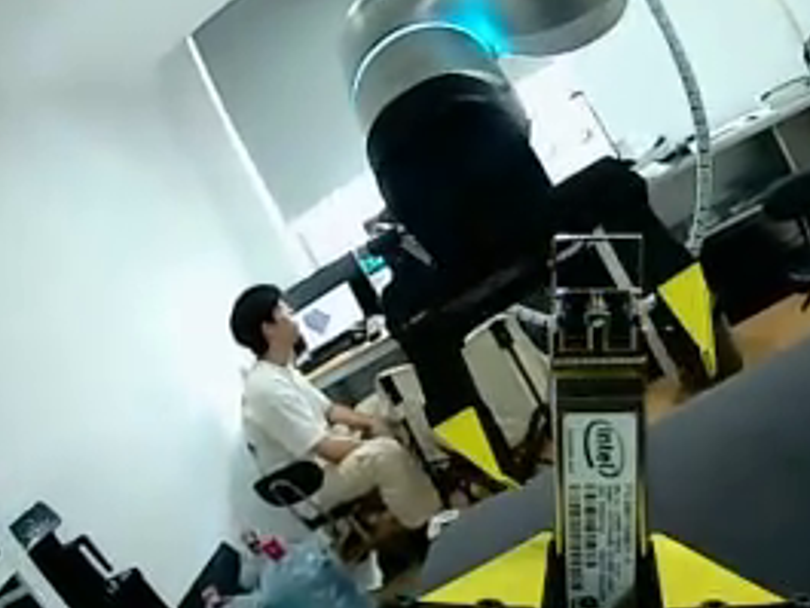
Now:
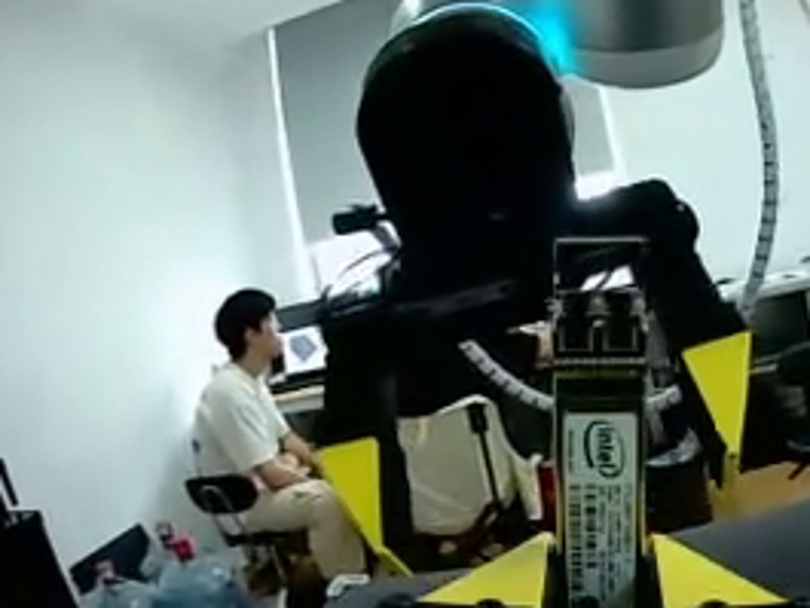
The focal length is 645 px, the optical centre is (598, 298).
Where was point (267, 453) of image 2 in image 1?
[319, 431]
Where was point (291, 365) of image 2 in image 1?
[312, 341]
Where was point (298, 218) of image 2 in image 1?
[271, 201]
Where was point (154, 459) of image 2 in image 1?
[217, 476]
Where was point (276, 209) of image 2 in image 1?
[249, 200]
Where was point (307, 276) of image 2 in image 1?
[298, 251]
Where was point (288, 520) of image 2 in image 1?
[358, 486]
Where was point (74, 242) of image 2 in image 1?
[76, 308]
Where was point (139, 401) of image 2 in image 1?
[185, 428]
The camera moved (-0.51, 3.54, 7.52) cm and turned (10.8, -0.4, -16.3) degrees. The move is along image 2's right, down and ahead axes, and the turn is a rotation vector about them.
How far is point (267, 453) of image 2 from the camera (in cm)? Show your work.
In image 1: (319, 431)
Lens distortion: too large to triangulate
Depth by eye ≈ 186.0 cm
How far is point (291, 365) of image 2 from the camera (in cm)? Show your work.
In image 1: (312, 341)
Lens distortion: too large to triangulate
Depth by eye ≈ 280.4 cm
